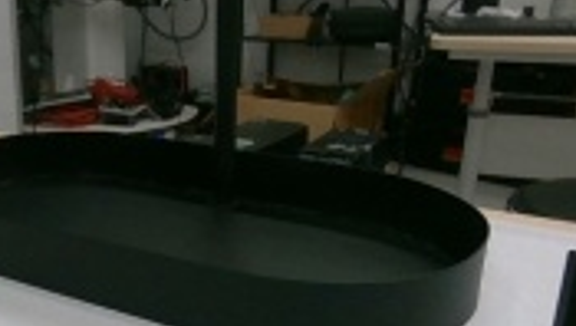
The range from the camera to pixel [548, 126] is 6.1 feet.
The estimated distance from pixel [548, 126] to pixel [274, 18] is 5.5 feet.
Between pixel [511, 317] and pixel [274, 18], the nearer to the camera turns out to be pixel [511, 317].
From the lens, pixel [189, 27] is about 12.1 feet away.
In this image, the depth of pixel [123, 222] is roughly 1.3 feet.
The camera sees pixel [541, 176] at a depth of 6.3 feet.
